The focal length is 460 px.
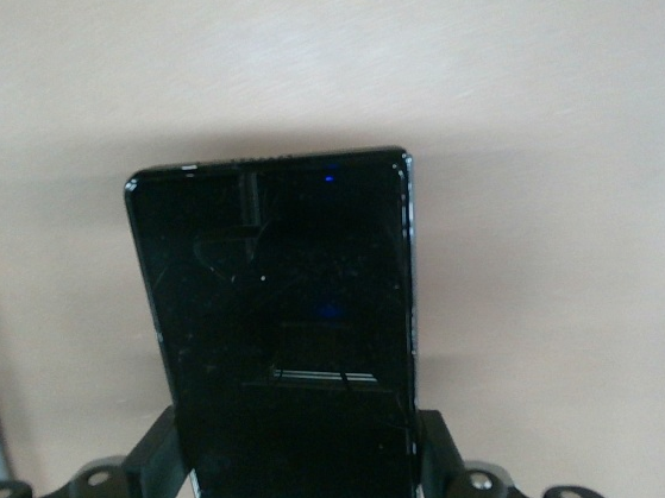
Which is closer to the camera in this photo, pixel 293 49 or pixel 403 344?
pixel 403 344

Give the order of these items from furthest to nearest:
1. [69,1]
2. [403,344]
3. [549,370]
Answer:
1. [549,370]
2. [69,1]
3. [403,344]

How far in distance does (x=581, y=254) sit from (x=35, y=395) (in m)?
0.222

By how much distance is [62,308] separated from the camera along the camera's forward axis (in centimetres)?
17.4

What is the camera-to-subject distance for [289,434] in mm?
133

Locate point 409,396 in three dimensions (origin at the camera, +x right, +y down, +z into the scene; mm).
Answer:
(21, 41, 126)

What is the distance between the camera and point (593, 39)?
151mm

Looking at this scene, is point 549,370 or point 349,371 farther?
point 549,370

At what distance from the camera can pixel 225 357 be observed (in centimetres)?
12.7

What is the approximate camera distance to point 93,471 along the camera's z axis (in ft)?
0.369

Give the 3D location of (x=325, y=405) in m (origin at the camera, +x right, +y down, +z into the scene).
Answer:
(-0.002, 0.044, 0.129)

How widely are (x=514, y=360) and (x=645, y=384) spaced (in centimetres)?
5.8

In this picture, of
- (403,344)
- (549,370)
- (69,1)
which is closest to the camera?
(403,344)

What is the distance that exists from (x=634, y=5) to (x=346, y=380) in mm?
151

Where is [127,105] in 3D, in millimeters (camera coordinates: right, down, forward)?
(-69, -48, 155)

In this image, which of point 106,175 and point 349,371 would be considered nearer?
point 349,371

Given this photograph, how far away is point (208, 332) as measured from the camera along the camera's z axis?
125mm

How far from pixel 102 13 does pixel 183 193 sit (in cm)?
8.0

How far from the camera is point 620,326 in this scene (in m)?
0.180

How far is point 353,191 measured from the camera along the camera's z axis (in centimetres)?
11.1

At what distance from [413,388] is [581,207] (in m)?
0.096

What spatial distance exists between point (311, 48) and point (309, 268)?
0.078m

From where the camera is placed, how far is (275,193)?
112mm
